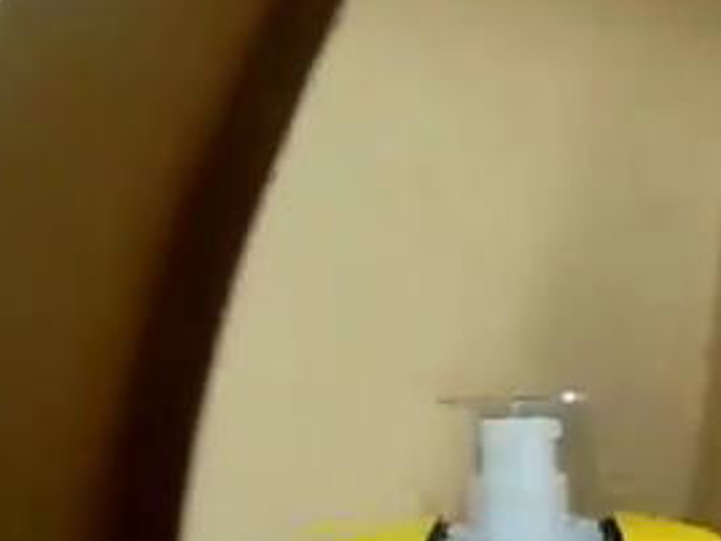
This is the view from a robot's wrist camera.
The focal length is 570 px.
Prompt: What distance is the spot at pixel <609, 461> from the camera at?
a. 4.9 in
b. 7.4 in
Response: a.

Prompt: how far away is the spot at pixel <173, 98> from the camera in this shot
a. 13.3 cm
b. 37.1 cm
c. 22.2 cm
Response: a.

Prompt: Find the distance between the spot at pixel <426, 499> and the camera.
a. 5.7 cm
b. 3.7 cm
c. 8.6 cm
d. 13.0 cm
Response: d.

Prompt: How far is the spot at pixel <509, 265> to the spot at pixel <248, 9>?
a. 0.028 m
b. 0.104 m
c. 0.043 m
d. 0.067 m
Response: b.

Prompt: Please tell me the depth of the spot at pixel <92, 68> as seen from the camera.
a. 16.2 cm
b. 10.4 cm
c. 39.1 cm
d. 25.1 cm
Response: b.

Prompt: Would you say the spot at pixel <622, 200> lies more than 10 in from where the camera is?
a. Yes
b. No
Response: b.

